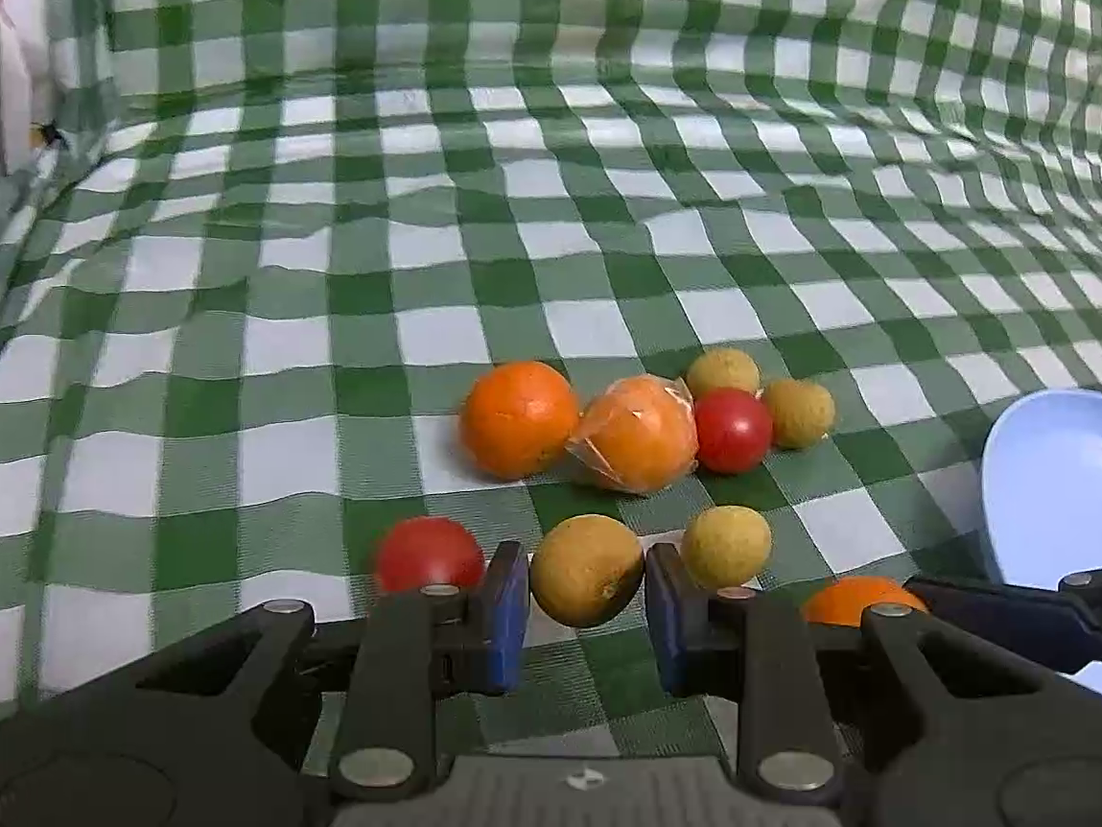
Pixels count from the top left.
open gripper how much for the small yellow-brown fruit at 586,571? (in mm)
25 millimeters
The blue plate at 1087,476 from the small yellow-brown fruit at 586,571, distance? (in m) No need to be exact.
0.25 meters
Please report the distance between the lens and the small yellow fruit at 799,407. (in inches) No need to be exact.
10 inches
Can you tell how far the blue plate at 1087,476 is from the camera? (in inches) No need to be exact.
10 inches
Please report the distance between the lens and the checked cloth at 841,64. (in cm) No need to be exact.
53 centimeters
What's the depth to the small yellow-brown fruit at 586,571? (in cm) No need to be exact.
15 centimeters
